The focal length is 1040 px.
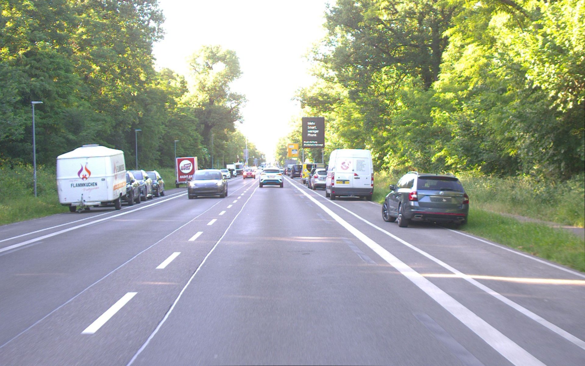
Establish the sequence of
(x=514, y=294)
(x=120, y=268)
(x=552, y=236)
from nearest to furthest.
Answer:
(x=514, y=294)
(x=120, y=268)
(x=552, y=236)

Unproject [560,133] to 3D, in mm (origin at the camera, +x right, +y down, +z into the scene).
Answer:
(8926, -1493, 34516)

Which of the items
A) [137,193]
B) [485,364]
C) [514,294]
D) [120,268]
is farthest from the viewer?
[137,193]

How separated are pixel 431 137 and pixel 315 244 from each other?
4843 cm

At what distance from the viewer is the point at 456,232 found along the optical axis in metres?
24.7

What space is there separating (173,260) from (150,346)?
806 centimetres

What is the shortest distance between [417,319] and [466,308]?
1137mm

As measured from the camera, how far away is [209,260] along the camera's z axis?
16.7 meters

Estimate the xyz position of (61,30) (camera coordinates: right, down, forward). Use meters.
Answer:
(-16.14, -10.42, 73.40)

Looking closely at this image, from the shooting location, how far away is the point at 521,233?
23.6 metres

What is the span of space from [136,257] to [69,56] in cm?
5709

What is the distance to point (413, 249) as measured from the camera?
19.3m

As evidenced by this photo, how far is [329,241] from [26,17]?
46.8 metres

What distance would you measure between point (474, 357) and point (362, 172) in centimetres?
4089

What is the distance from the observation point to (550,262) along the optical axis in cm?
1731

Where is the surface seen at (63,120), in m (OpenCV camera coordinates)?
(-15.38, -3.93, 70.63)

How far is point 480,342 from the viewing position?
922 centimetres

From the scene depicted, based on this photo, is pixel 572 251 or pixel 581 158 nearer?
pixel 572 251

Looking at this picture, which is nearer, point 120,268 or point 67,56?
point 120,268

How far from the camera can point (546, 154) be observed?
3726cm

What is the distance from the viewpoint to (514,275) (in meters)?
15.1

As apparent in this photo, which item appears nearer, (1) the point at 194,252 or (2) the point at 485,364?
(2) the point at 485,364

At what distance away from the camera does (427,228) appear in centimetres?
2611
